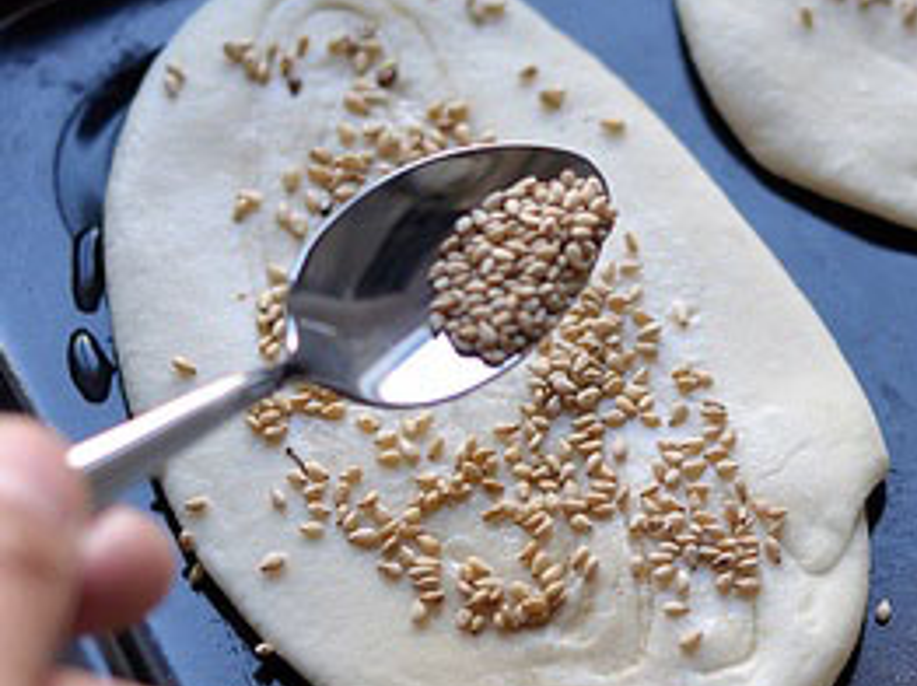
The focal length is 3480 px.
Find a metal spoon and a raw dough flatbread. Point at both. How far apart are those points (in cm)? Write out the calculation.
Metal spoon: pixel (348, 313), depth ≈ 48.8 cm
Raw dough flatbread: pixel (680, 327), depth ≈ 50.7 cm
Difference in the image plane ≈ 4.7 cm
Depth difference = 50.7 - 48.8 = 1.9 cm
Straight-line distance = sqrt(difference in the image plane^2 + depth difference^2) = sqrt(4.7^2 + 1.9^2) = 5.1 cm
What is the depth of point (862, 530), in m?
0.493
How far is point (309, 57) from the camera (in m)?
0.528
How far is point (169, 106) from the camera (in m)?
0.521
